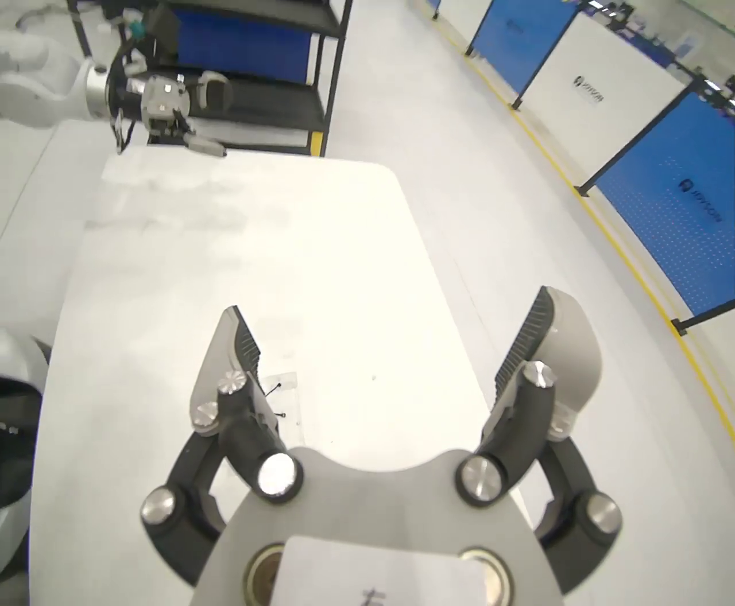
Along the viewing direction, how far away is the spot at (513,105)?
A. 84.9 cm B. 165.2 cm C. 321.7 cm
C
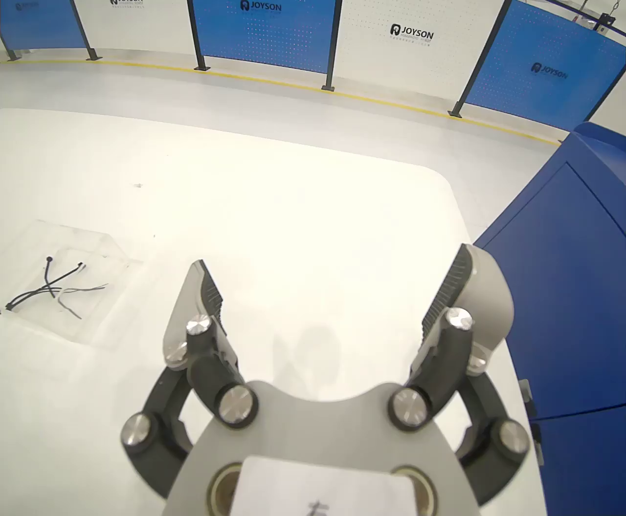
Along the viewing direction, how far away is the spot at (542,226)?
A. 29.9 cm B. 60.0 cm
A
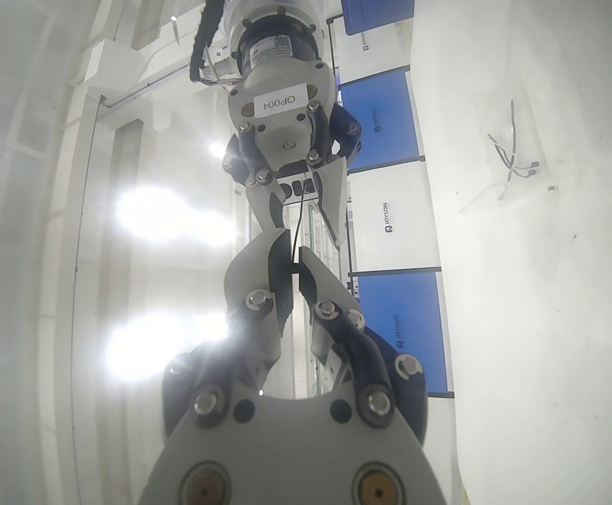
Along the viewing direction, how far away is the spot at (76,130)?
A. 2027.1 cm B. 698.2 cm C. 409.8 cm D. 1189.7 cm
C
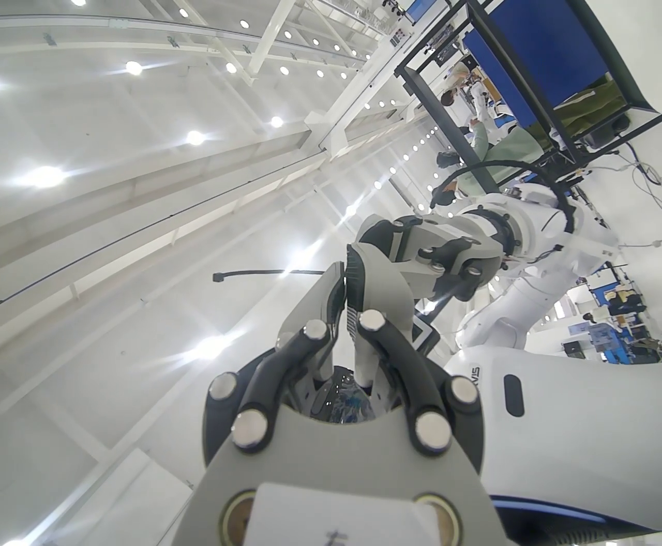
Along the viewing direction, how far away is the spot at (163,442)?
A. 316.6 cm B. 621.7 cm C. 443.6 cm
A
